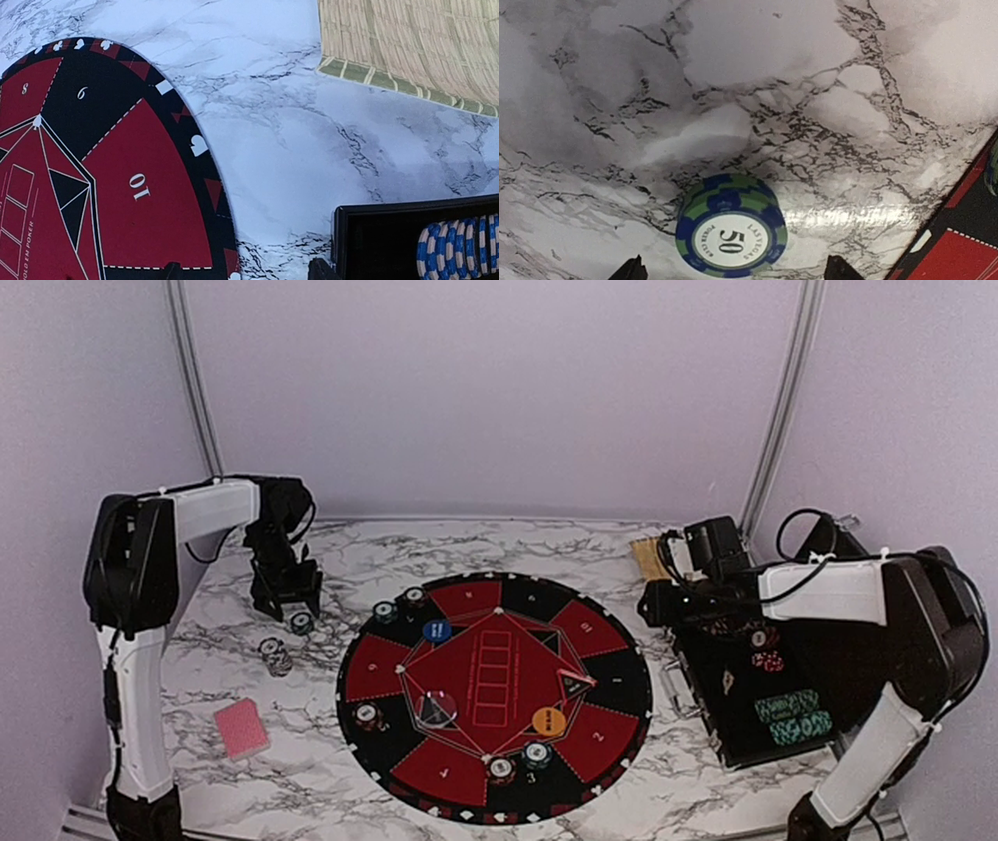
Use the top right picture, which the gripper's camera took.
The range from the camera to the blue-and-green poker chip seen at <731, 226> is 9.8cm.
Before approaching the blue-and-green poker chip seen at <731, 226>, the arm must first move 0.1cm left and 1.3cm up.
